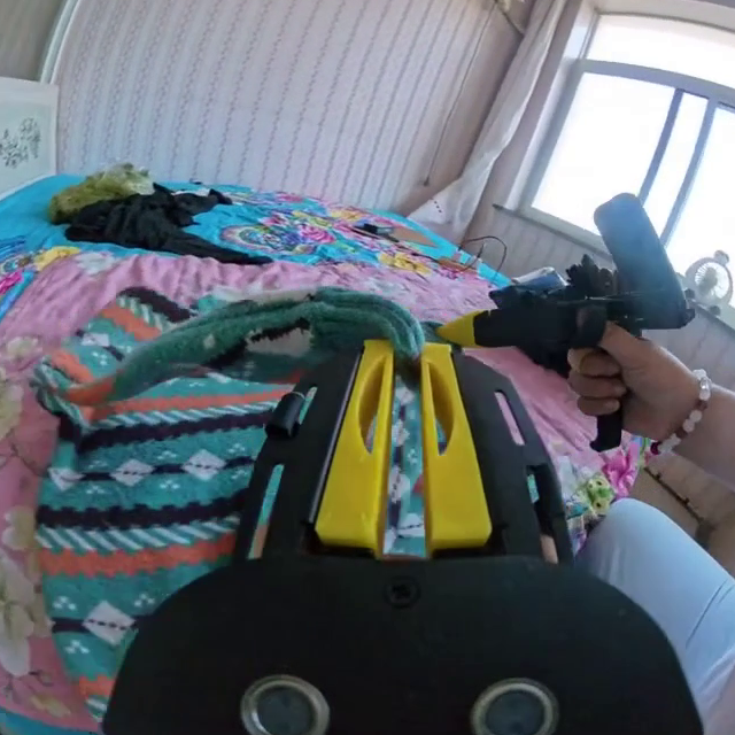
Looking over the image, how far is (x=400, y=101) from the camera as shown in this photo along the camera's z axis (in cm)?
170.4

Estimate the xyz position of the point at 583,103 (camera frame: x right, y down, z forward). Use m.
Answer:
(1.530, -1.928, 1.499)

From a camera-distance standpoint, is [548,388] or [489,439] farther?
[548,388]

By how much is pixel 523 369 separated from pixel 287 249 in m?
0.804

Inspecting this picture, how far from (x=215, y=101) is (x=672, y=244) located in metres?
2.811

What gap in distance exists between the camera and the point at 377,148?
1.883m

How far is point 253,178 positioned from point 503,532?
2154 mm

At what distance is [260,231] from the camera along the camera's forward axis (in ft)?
3.570

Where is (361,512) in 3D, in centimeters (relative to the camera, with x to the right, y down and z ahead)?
(-0.2, 3.2, 6.8)

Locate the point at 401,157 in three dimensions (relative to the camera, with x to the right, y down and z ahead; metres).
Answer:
(0.203, -1.478, 1.983)

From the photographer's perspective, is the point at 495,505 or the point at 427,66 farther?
the point at 427,66

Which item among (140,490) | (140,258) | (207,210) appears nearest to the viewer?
(140,490)

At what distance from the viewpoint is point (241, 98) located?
1.370 meters

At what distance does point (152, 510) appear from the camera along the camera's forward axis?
0.261 m

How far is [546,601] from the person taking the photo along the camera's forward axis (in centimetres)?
4.3

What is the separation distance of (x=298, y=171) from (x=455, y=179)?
49.16 inches

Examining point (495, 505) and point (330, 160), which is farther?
point (330, 160)

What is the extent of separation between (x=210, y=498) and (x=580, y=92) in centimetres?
299.6

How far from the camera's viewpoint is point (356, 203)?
6.863ft

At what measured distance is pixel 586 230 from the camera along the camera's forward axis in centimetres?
168.2

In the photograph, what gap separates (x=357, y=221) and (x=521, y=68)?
179.6 centimetres

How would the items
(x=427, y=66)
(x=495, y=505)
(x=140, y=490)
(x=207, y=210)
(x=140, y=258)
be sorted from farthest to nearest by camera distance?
(x=427, y=66) → (x=207, y=210) → (x=140, y=258) → (x=140, y=490) → (x=495, y=505)

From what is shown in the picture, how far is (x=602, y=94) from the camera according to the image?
136.0 cm
